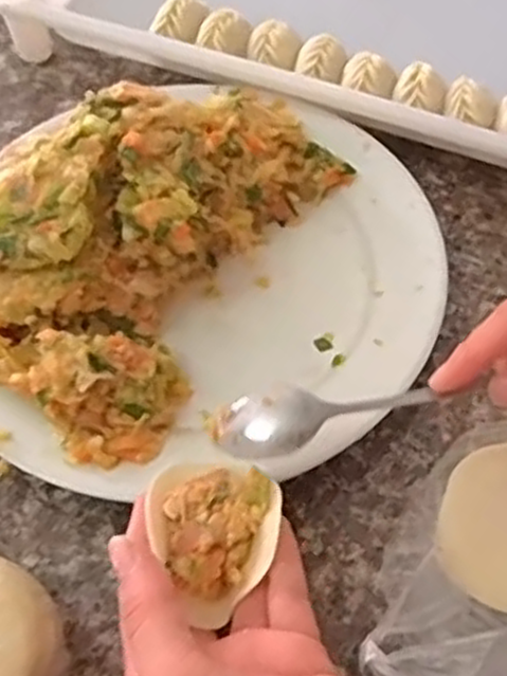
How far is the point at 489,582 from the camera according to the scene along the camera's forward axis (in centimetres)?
32.7

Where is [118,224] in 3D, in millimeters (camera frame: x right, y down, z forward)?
(-56, -48, 366)

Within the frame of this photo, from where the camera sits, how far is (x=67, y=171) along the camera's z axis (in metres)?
0.359

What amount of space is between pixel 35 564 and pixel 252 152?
215 millimetres

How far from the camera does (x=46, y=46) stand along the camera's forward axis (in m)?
0.536

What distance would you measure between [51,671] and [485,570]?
17.3cm

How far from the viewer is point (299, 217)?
17.17 inches

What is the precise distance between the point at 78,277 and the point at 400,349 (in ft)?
0.475

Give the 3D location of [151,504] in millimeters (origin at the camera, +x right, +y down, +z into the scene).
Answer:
(-38, 65, 322)

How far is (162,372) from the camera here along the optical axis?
376mm

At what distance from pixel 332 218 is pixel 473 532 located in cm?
18.4

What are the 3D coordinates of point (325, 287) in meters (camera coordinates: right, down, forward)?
(0.038, -0.025, 0.413)

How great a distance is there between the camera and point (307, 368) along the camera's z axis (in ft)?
1.257

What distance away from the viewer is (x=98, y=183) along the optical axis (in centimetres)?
36.3

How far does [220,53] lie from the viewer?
46.8 centimetres

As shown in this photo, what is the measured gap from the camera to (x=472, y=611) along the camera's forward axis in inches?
12.65

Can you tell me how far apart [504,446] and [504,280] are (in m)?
0.107

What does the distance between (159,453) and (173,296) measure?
88 mm
